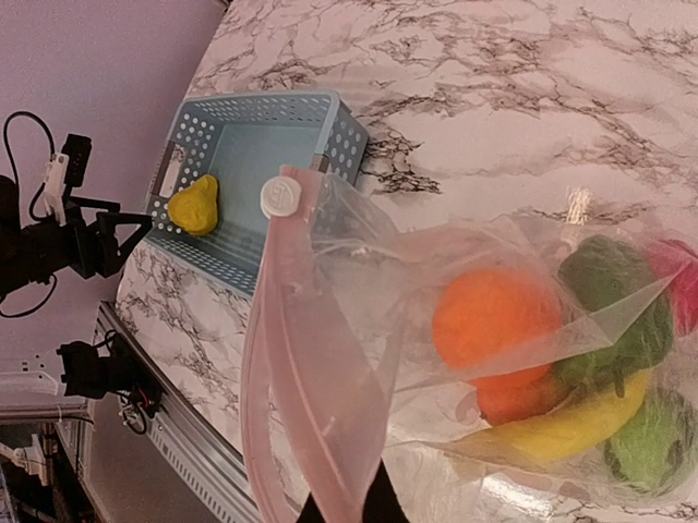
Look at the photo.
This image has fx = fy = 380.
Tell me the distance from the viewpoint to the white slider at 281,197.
133 mm
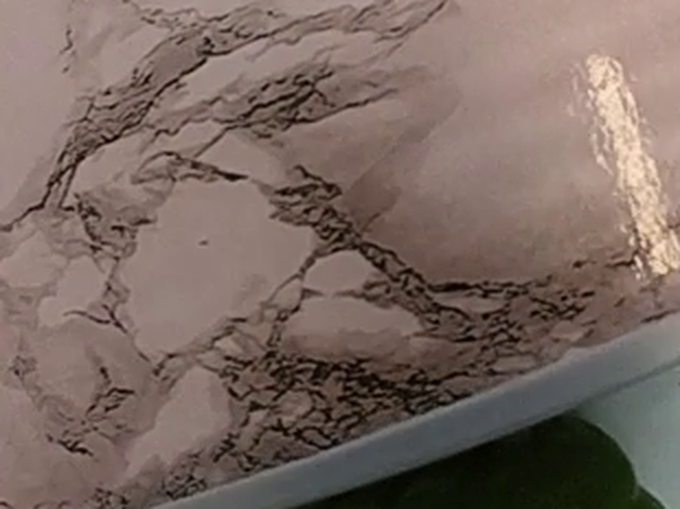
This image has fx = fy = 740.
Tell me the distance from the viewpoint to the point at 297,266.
183 mm
